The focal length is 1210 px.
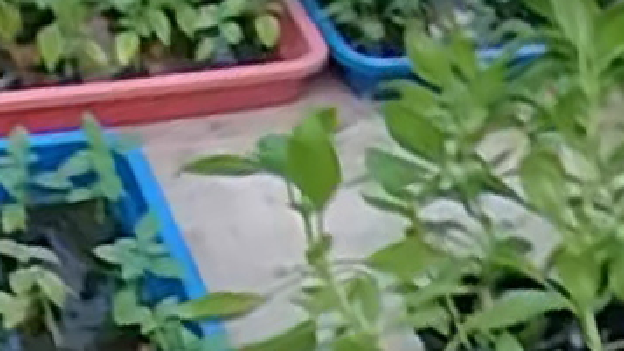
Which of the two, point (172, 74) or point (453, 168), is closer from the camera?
point (453, 168)

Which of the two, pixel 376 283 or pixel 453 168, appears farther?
pixel 453 168

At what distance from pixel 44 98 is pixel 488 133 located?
349 millimetres

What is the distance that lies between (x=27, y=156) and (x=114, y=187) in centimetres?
5.5

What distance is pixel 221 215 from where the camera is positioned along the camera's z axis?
2.583 feet

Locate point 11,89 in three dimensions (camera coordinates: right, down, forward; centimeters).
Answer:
(-20.1, -5.7, 80.7)

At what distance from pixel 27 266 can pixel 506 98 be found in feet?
0.865

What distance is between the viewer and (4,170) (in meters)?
0.694

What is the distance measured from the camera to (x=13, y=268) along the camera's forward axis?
651 millimetres

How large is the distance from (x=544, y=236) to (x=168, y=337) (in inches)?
7.74

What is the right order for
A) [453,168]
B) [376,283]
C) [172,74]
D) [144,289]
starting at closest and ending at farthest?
1. [376,283]
2. [453,168]
3. [144,289]
4. [172,74]

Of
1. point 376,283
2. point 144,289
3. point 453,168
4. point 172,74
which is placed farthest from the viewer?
point 172,74

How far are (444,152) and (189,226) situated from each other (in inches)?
9.95

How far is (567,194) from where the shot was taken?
55.8 centimetres

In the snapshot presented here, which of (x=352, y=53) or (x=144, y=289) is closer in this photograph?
(x=144, y=289)

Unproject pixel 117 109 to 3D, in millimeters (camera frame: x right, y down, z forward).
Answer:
(-135, -46, 840)

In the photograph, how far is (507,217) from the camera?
22.86 inches

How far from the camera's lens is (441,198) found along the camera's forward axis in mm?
600

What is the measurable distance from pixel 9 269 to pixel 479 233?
0.259 metres

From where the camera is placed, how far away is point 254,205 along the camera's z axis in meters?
0.791

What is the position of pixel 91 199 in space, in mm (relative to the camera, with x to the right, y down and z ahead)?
(-132, 15, 726)

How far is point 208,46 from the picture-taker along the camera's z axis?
88.5 centimetres

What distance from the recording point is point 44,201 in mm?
721
